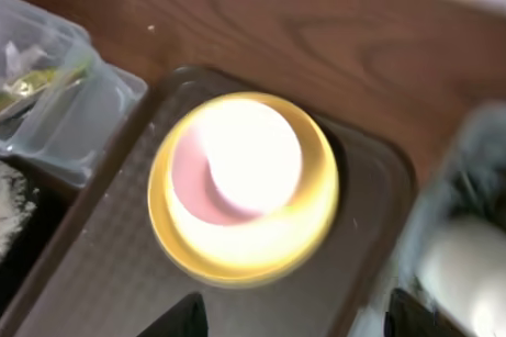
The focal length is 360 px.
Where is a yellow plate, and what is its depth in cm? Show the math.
Location: (301, 221)
Opposite edges: (156, 232), (329, 146)
Span in pixels = sqrt((329 - 156)**2 + (232 - 146)**2) = 193 px
Real span ~ 18.5 cm
Depth = focal length * real span / span in pixels = 360 * 18.5 / 193 = 34.5 cm
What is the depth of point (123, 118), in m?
0.400
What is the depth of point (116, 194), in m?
0.380
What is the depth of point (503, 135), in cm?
25.1
